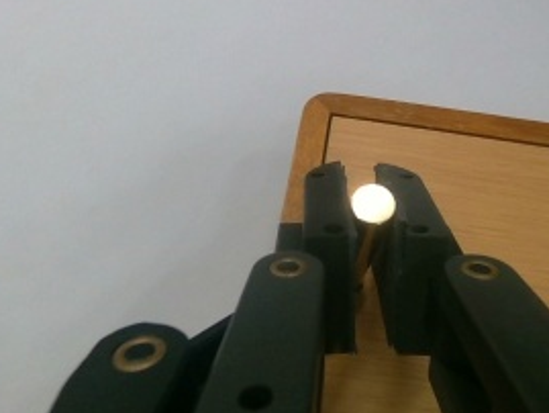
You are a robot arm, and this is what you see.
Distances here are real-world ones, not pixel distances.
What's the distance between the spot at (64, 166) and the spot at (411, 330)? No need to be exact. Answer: Approximately 149 mm.
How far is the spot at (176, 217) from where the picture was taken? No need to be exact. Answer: Approximately 162 mm.
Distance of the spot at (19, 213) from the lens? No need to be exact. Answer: Approximately 171 mm.
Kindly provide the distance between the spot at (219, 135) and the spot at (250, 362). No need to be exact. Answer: Approximately 133 mm.
